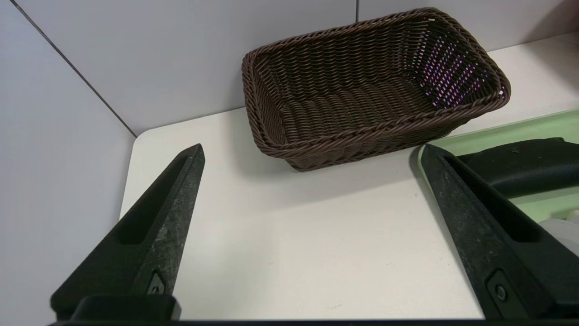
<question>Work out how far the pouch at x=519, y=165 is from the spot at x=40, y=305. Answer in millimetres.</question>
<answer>approximately 538 mm</answer>
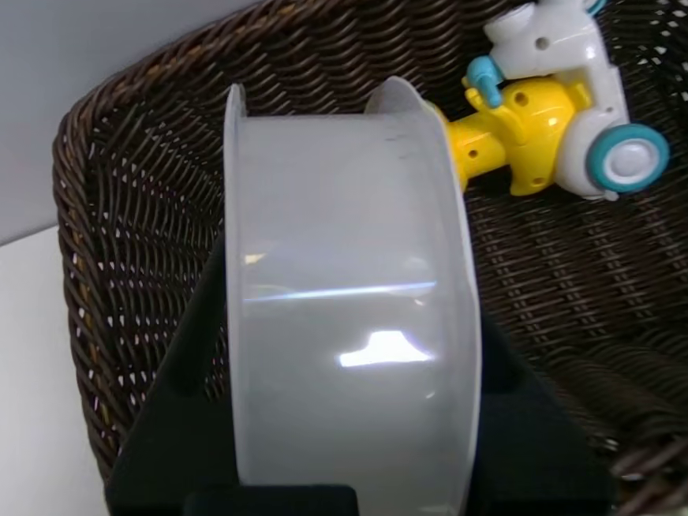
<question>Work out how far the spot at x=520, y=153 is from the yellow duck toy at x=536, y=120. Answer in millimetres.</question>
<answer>approximately 15 mm</answer>
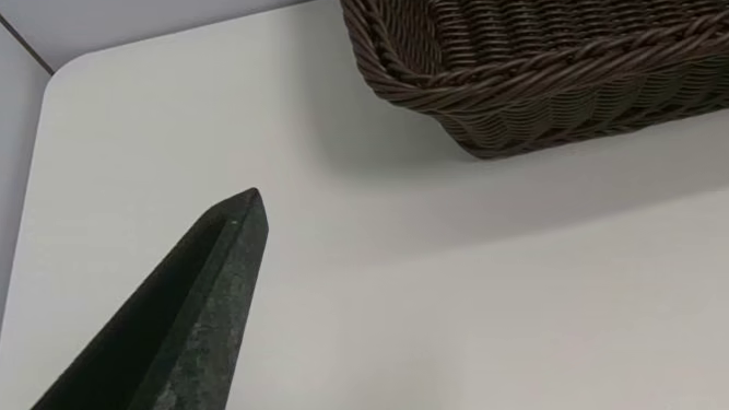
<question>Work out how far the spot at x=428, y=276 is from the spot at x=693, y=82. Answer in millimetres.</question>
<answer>approximately 161 mm</answer>
